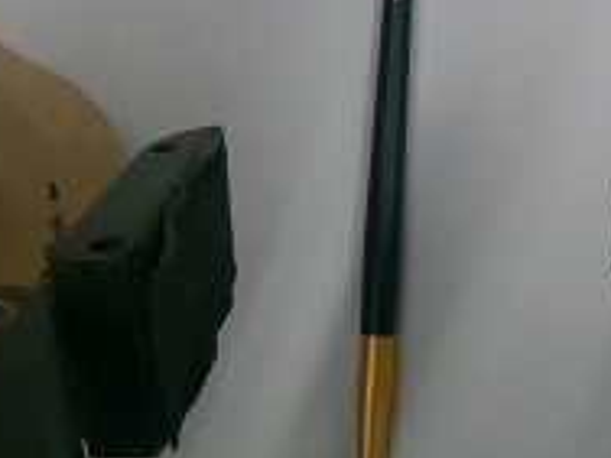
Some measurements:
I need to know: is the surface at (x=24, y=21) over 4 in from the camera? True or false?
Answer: true
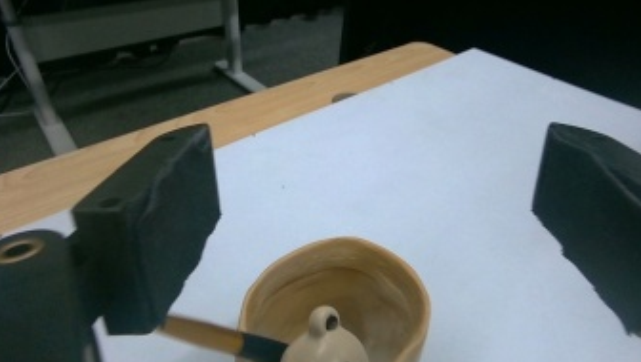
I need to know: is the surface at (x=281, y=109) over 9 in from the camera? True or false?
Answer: true
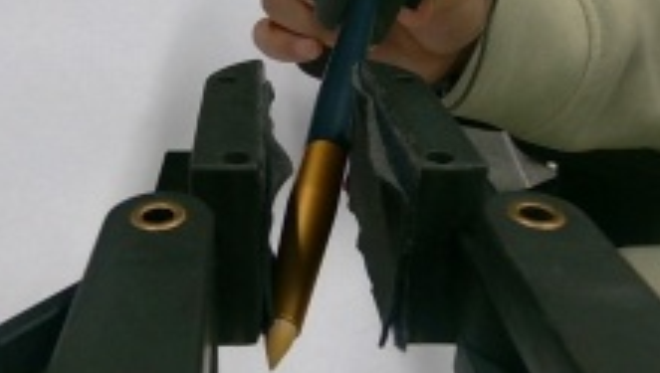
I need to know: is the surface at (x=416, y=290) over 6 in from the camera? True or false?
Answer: false
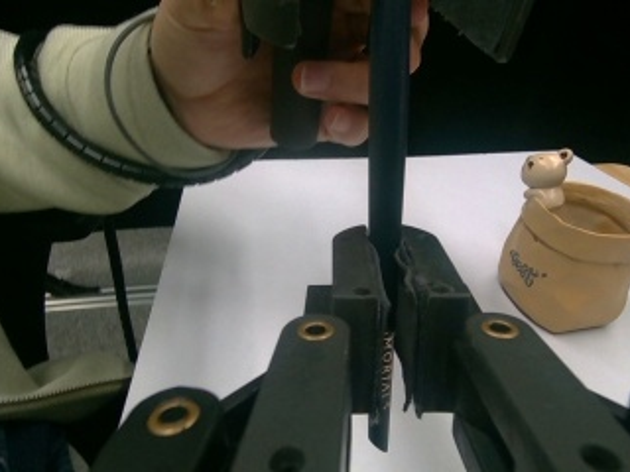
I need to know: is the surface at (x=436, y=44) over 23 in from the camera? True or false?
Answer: true
